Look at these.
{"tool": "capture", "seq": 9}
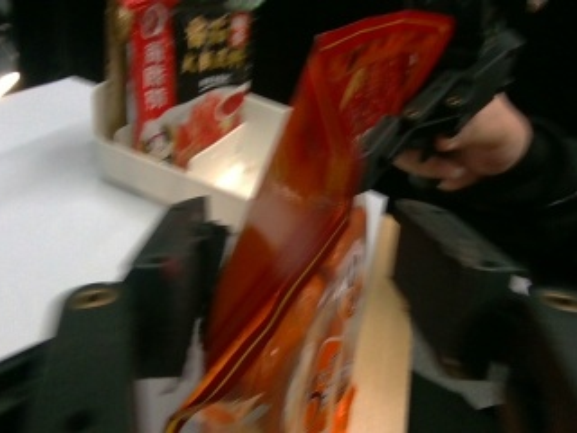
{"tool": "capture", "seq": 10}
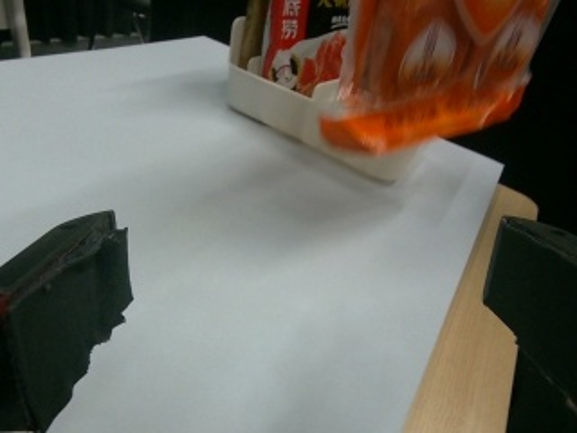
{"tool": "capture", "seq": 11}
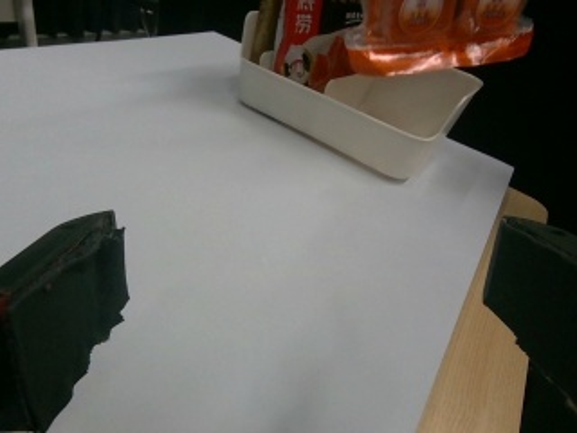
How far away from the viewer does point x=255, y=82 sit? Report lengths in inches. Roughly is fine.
16
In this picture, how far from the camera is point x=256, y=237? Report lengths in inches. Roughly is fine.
11
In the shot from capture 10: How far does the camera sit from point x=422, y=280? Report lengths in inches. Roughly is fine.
12
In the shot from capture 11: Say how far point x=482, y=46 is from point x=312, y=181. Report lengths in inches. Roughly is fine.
8
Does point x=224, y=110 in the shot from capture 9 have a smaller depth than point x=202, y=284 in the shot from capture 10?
no
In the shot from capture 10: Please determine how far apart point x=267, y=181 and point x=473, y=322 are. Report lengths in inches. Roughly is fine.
8
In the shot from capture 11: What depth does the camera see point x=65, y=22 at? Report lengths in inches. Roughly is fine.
82
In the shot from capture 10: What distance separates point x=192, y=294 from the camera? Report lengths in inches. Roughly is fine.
9
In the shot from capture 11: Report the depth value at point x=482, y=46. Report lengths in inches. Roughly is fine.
14
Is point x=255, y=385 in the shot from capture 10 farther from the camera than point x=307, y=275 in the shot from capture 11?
no
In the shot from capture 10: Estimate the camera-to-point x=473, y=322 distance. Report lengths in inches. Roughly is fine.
11
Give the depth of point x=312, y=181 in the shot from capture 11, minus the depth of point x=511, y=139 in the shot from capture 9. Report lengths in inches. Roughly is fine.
3
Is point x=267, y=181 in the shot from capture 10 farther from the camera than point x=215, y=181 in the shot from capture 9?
no
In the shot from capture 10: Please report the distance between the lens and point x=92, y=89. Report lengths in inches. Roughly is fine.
16
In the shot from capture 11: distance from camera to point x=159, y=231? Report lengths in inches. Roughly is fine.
10
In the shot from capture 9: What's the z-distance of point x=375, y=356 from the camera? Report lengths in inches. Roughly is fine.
13
